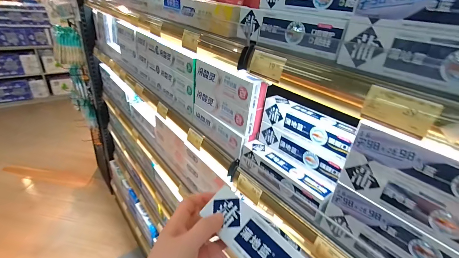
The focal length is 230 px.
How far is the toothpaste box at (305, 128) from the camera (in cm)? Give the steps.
Edges: (264, 107), (352, 144)
Actual size ≈ 17.5 cm
Size in the image = √((352 - 264)² + (144 - 107)²) = 95 px
Depth = focal length × actual size / size in the image = 230 × 17.5 / 95 = 42.4 cm
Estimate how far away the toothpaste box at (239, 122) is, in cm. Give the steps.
Edges: (263, 82), (231, 128)
Actual size ≈ 13.2 cm
Size in the image = √((263 - 231)² + (128 - 82)²) = 56 px
Depth = focal length × actual size / size in the image = 230 × 13.2 / 56 = 54.2 cm
